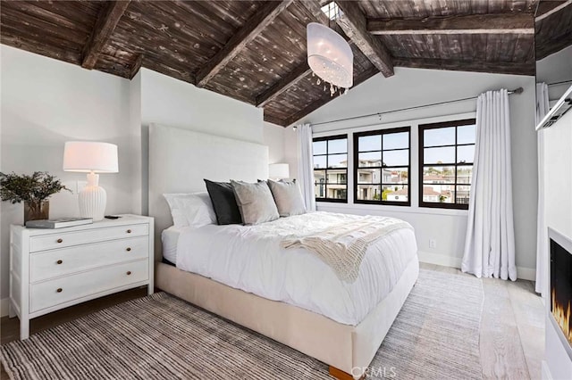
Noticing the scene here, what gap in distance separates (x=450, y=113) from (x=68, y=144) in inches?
174

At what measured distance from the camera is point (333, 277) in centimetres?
156

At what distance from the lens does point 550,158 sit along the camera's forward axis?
150 cm

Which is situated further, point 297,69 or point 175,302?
point 297,69

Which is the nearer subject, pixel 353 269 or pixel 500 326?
pixel 353 269

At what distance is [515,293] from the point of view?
281 cm

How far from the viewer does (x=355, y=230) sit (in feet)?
7.20

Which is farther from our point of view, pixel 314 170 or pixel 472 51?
pixel 314 170

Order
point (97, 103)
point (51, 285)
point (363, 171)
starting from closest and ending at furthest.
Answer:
point (51, 285) < point (97, 103) < point (363, 171)

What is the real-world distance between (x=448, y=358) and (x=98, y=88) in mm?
3976

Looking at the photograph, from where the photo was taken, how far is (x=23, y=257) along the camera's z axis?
1.91 metres

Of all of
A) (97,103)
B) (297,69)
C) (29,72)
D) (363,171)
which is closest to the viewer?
(29,72)

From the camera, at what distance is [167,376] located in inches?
61.5

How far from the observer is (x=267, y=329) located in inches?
73.6

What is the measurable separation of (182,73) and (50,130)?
1.56 meters

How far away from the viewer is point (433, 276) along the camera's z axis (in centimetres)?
325

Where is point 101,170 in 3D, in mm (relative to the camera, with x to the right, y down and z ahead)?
(-1654, -172, 2395)

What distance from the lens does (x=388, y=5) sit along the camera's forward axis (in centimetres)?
278

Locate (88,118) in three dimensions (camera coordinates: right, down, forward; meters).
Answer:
(-2.09, -0.76, 2.82)

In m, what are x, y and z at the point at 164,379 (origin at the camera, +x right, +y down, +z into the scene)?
(-0.70, 1.10, 1.54)

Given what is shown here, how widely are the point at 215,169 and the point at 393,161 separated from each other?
273cm

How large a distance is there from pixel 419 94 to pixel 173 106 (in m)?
3.43

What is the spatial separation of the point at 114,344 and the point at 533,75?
196 inches
